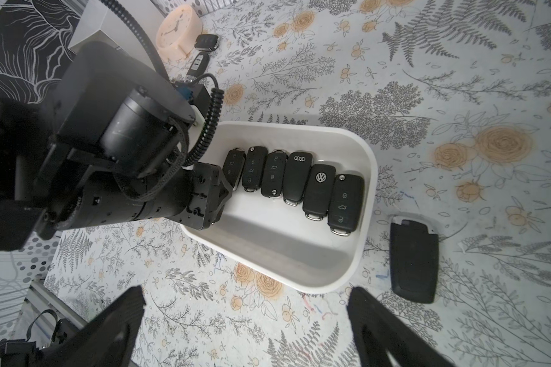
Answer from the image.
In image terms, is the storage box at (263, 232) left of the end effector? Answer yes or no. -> no
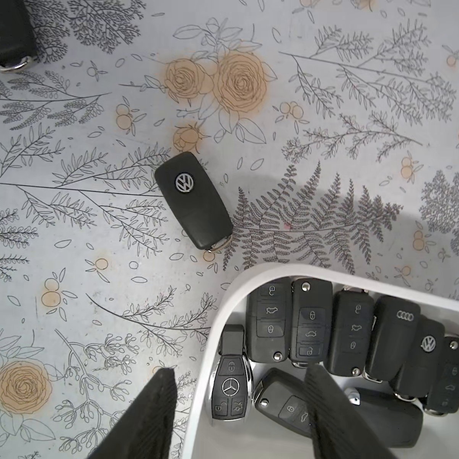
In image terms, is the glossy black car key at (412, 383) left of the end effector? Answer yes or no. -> no
